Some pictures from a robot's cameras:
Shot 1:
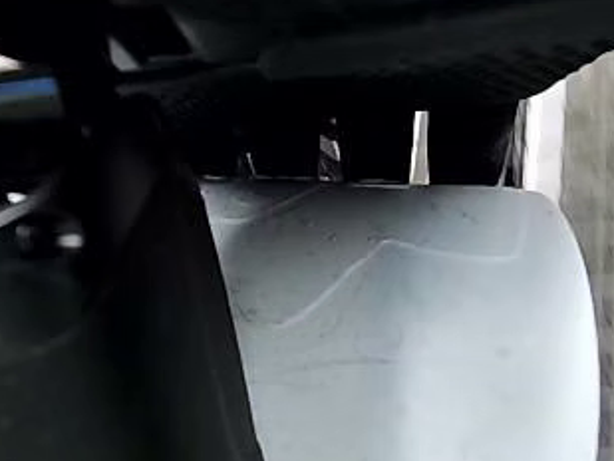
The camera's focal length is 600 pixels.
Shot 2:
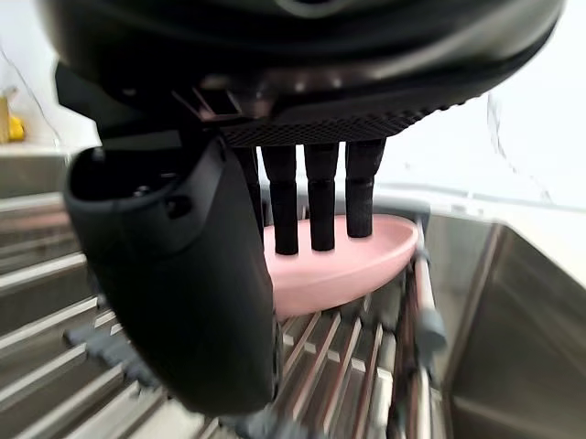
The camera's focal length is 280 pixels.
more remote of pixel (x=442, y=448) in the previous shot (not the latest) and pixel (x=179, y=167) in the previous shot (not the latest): pixel (x=442, y=448) in the previous shot (not the latest)
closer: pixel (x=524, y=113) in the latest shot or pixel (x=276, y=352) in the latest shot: pixel (x=276, y=352) in the latest shot
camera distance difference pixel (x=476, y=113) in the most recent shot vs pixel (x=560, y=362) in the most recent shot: 191 millimeters
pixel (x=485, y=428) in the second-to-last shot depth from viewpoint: 84 millimeters
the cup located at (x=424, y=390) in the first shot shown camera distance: 82 millimeters
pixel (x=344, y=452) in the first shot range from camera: 80 millimeters
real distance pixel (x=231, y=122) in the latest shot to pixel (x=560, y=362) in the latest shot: 239 millimeters
